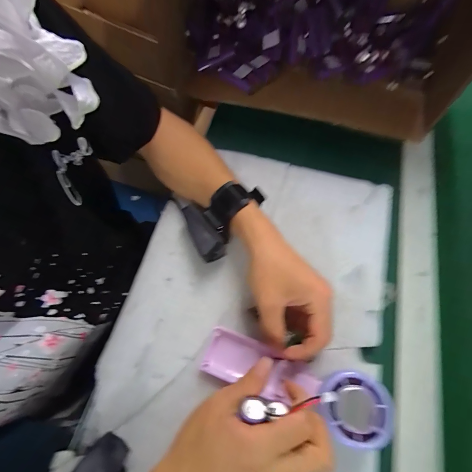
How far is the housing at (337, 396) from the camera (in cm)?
24.7
